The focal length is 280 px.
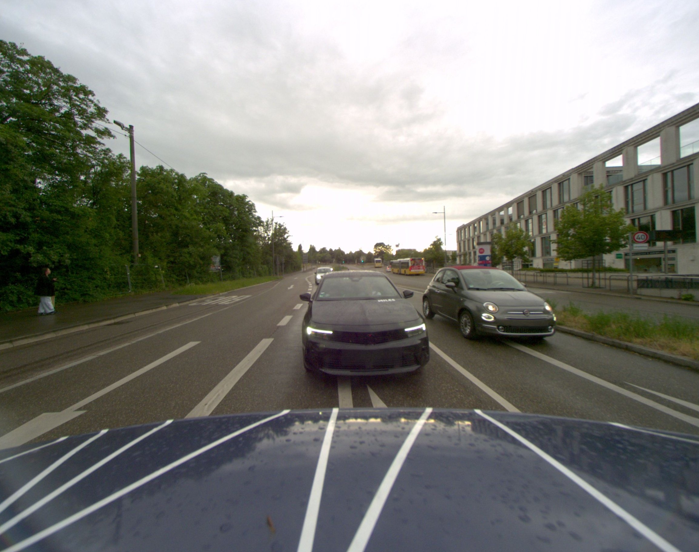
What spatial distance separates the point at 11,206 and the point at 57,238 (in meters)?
3.93

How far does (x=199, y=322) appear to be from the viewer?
9.25 meters

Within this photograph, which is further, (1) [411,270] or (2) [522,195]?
(2) [522,195]

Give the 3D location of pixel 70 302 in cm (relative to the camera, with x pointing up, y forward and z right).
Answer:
(-128, 1284, -1360)

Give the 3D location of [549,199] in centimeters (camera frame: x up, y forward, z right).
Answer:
(1316, 4855, 3384)

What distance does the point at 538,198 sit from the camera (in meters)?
50.1

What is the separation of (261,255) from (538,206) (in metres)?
49.3

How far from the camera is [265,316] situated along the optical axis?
32.3 ft

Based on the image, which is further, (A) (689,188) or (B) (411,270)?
(B) (411,270)

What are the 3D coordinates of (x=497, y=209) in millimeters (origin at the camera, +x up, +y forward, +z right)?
(15770, 66642, 34743)

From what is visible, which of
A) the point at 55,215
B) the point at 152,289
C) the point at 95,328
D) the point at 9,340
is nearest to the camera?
the point at 9,340

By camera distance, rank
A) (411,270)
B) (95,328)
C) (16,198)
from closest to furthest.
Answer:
(95,328) → (16,198) → (411,270)

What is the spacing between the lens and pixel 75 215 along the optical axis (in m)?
11.8

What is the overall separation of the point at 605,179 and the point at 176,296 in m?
48.8

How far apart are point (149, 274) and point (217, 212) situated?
15645 mm

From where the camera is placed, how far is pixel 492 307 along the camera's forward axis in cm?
558

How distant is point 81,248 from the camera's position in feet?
43.5

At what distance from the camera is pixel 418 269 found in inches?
1839

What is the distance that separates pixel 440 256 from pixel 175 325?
44.7 meters

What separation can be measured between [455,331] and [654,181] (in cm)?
3816

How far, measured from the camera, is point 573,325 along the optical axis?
723 centimetres

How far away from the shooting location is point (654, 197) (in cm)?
2976

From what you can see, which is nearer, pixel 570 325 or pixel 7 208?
pixel 570 325
